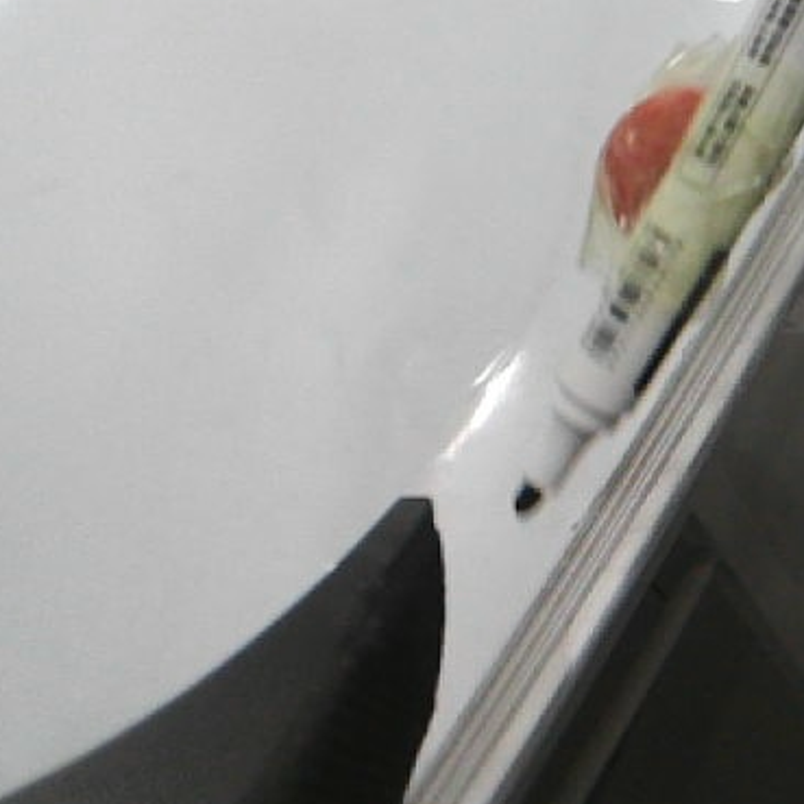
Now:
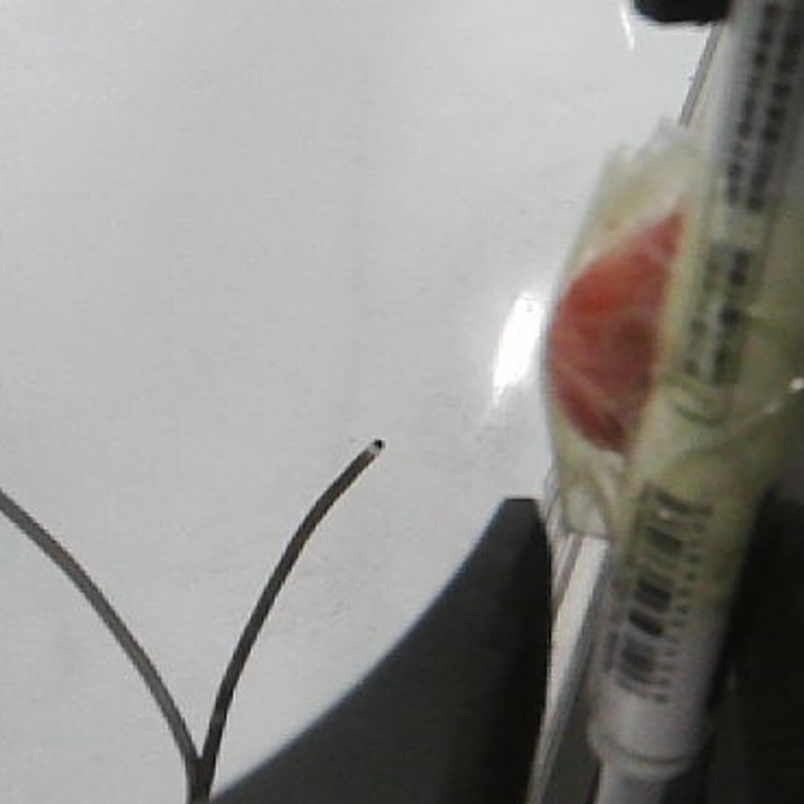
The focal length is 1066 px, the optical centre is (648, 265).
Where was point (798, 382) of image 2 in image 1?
moved
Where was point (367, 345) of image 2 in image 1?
[567, 215]
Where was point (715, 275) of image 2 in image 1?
moved
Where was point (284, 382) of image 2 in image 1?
[503, 226]
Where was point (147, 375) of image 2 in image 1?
[409, 194]
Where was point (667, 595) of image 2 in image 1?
moved
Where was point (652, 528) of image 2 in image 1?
moved
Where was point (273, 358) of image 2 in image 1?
[499, 206]
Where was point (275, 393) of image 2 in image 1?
[496, 232]
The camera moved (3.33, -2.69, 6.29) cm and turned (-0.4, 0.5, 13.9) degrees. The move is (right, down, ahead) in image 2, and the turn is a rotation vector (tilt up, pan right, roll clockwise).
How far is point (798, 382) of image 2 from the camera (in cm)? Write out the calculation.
Same point in image 1: it moved, so can't triangulate
Depth by eye: about 9.9 cm
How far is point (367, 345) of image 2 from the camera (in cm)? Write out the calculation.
Same point in image 1: (567, 215)
Lens distortion: small
With the camera's turn undone = (567, 215) rotated by (0.4, -0.5, -13.9) degrees = (547, 230)
Shift in x = 547 - 367 = 180 px
Pixels from centre = 547 - 648 = -101 px
Depth = (focal length * move right - pixels from centre * move ahead) / shift = (1066 * 3.33 - (-101) * 6.29) / 180 = (3549.78 - (-635.29)) / 180 = 4185.07 / 180 = 23.3 cm
